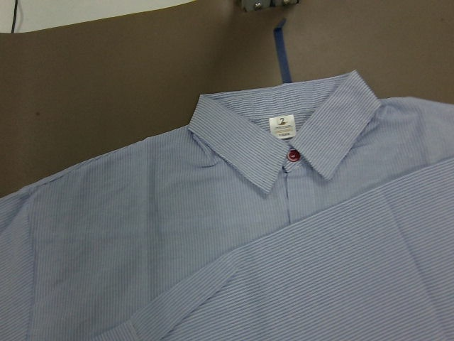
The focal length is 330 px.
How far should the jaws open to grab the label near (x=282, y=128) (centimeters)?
around 2.5 centimetres
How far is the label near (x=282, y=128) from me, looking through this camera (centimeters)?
around 33.7 centimetres
